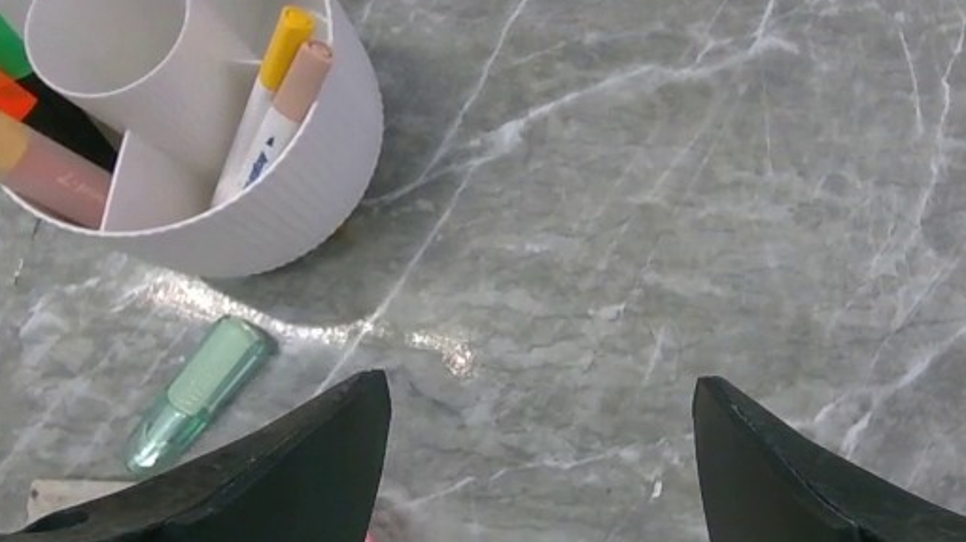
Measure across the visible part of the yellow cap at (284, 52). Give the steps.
Real size ≈ 3.2 cm
Edges: (271, 89), (301, 10)
Size in the image = √((301 − 271)² + (89 − 10)²) = 85 px
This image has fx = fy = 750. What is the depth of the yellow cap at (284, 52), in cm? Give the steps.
Depth = focal length × real size ÷ size in the image = 750 × 3.2 ÷ 85 = 28.2 cm
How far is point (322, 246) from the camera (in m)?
0.37
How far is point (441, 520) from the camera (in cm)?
33.5
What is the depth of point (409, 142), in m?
0.38
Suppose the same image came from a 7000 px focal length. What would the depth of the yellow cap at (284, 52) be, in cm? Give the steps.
Depth = focal length × real size ÷ size in the image = 7000 × 3.2 ÷ 85 = 263.5 cm
